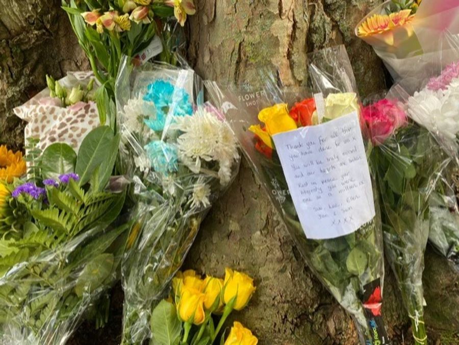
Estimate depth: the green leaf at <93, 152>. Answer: Approx. 117.0 cm.
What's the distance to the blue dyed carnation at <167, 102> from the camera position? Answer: Approx. 117.0 cm.
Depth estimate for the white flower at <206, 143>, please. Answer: Approx. 111.3 cm.
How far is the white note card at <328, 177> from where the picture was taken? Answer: Approx. 108.7 cm.
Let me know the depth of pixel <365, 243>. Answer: Approx. 111.9 cm.
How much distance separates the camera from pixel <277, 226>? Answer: Approx. 120.1 cm.
